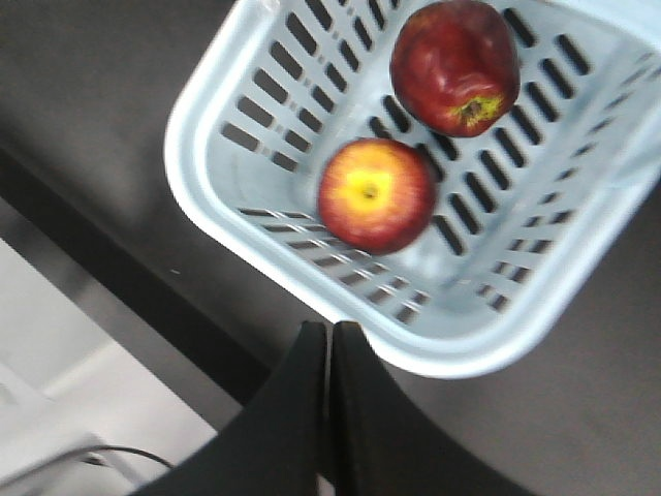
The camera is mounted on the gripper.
1. Report the depth value at the point at (284, 76). Report lengths in cm. Tell me briefly.
It's 27.9 cm away.
2. What's the camera depth reading for the point at (548, 429) (cm)? Tell me briefly.
Estimated at 34.6 cm.
3. How do the point at (473, 75) and the point at (448, 250) compare, which is closer to the camera? Tell me briefly.
Going with the point at (473, 75).
4. distance from camera to the point at (259, 103) (cm)? Tell me briefly.
27.4 cm.
5. Is the point at (470, 322) less than 49 cm out from the lens? Write 1 for yes and 0 for no.
1
